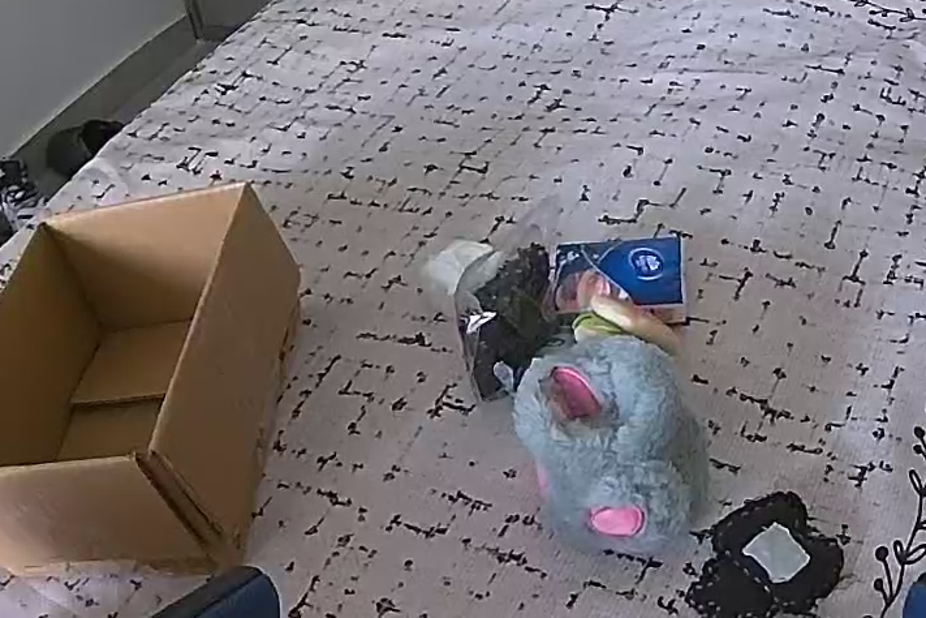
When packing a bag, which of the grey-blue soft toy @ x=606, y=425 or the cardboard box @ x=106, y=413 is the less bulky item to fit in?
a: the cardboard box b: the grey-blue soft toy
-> b: the grey-blue soft toy
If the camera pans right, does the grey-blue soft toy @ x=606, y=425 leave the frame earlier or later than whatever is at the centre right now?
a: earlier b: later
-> b: later
